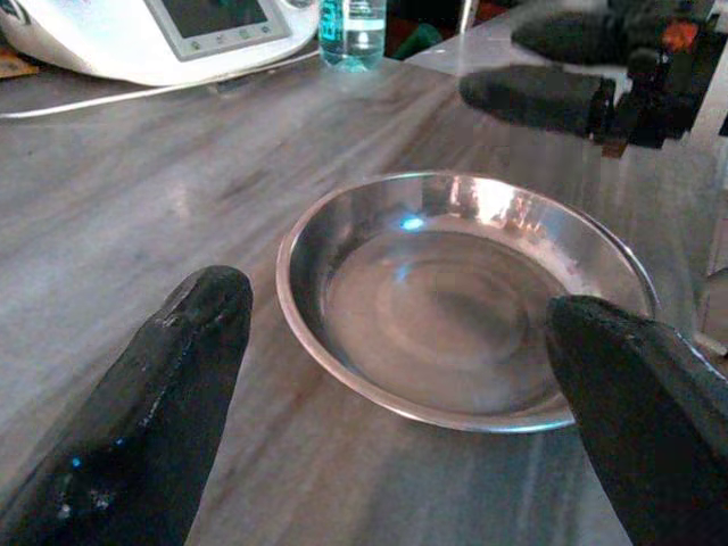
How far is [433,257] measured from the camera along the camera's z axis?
0.242m

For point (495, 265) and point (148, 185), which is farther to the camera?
point (148, 185)

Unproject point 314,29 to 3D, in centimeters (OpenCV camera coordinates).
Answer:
(-5.6, -25.2, 47.2)

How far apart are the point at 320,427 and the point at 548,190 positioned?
0.218 metres

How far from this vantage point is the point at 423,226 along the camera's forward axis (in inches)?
10.22

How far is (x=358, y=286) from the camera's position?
0.736 feet

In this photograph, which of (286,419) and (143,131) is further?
(143,131)

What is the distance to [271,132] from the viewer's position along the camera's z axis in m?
0.352

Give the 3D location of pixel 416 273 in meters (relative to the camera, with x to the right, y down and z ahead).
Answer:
(0.024, 0.000, 0.233)

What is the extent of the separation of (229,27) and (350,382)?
0.384 metres

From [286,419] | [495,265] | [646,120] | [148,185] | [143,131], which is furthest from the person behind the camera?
[143,131]

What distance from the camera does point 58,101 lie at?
0.375 meters

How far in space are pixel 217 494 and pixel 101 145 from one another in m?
0.279

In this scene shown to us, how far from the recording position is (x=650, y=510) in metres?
0.069

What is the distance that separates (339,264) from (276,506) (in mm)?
119

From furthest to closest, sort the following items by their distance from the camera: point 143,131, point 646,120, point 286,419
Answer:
point 143,131, point 646,120, point 286,419

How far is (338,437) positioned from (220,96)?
0.339 m

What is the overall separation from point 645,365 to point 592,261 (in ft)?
0.593

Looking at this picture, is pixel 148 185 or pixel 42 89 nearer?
pixel 148 185

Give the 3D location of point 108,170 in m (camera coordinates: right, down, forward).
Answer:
(-0.171, -0.068, 0.300)

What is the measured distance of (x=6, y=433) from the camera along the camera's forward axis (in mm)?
162

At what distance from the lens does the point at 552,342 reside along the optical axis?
0.100 m

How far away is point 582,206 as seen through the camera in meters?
0.287
